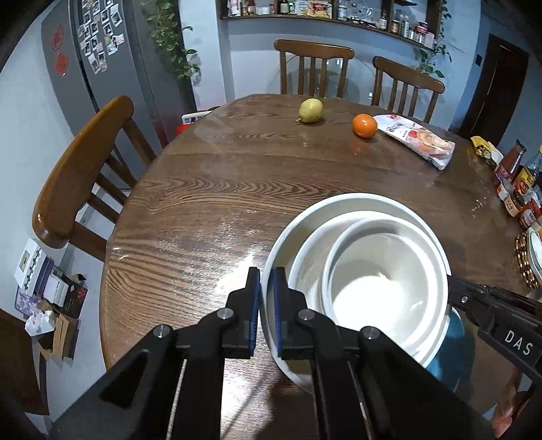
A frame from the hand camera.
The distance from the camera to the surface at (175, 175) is 0.347 m.
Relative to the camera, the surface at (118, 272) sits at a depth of 0.236 m.
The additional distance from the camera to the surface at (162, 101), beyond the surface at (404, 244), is 0.787 m.
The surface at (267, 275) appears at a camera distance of 0.113 m.
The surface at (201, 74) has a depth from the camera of 1.012 m.
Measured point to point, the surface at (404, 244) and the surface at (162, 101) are 1.258 m apart.
